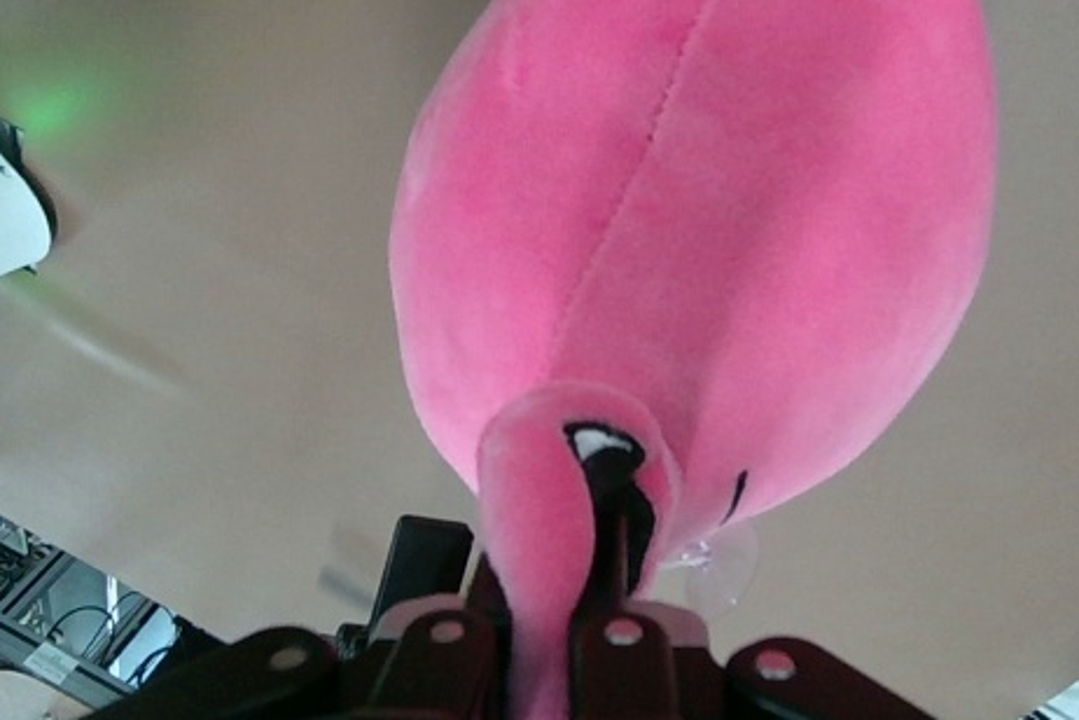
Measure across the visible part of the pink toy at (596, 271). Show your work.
Real span ≈ 12.2 cm
Edges: (417, 130), (843, 465)
Span in pixels = √((843 − 417)² + (465 − 130)²) = 542 px
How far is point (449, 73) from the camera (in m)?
0.21
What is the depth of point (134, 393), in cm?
96.7
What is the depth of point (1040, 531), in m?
0.64
